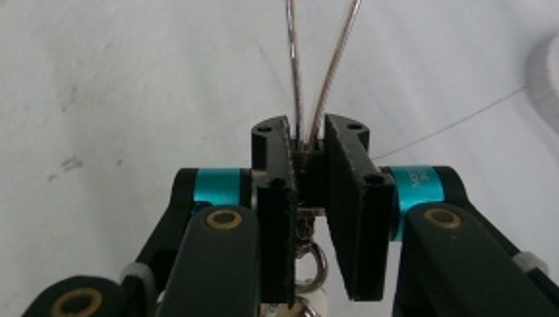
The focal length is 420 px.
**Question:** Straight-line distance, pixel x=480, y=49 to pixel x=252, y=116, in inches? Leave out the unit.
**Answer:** 4.7

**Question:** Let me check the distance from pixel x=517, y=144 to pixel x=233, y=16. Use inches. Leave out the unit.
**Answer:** 5.8

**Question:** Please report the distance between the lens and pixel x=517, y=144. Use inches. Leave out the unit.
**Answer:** 7.8

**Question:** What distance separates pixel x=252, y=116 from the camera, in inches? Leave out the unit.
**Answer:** 7.6

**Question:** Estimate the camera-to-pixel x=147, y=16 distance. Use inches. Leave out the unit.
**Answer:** 8.0

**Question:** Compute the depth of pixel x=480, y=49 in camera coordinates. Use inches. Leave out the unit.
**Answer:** 8.3

